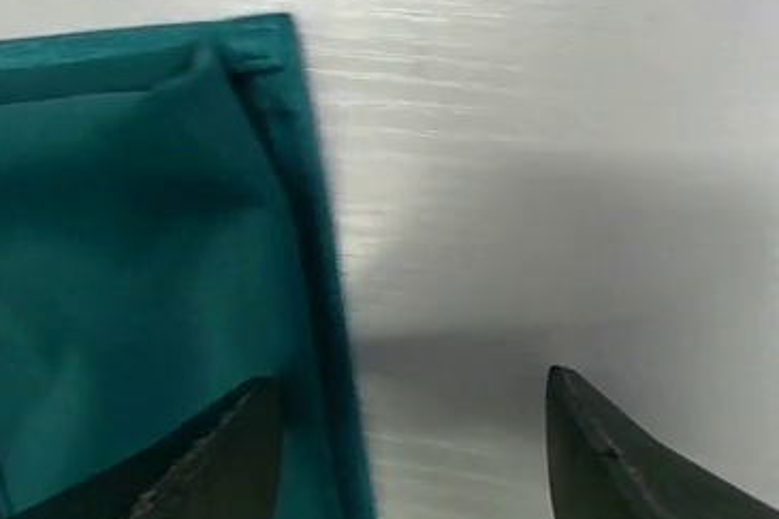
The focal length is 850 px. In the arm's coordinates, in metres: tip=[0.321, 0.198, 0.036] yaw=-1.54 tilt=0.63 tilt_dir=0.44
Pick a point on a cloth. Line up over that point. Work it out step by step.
Cloth: at (33, 246)
Spot straight below the gripper: (427, 373)
Gap right in the image ≈ -0.079 m
Gap up in the image ≈ 0.021 m
Image right, in the arm's axes = (cos(yaw), sin(yaw)) = (cos(-1.54), sin(-1.54)) = (0.031, -1.000)
Image up, in the arm's axes = (-sin(yaw), cos(yaw)) = (1.000, 0.031)
Move = gap right · image right + gap up · image up = -0.079 · (0.031, -1.000) + 0.021 · (1.000, 0.031) = (0.019, 0.080) m
Goal = tip + move = (0.321, 0.198) + (0.019, 0.080) = (0.340, 0.278) m
Length of the move = √(0.019² + 0.080²) = 0.082 m
Lined up to begin with (within 0.02 m)? 0.082 ≥ 0.02, so no
